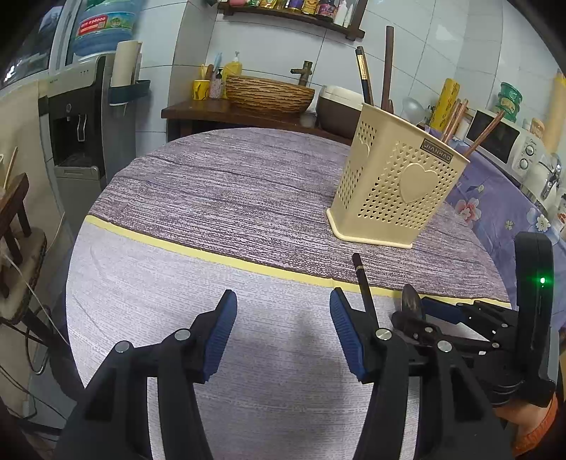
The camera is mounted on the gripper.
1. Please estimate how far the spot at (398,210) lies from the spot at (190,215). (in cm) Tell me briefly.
About 24.4 cm apart.
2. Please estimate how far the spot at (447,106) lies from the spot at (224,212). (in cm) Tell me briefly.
About 134.2 cm apart.
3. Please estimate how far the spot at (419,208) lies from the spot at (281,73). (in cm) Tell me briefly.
About 111.8 cm apart.
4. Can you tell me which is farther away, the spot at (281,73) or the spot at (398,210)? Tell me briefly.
The spot at (281,73) is further.
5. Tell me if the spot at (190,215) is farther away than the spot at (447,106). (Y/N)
N.
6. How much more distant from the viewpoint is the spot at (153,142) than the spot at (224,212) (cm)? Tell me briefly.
Just about 52.8 cm.
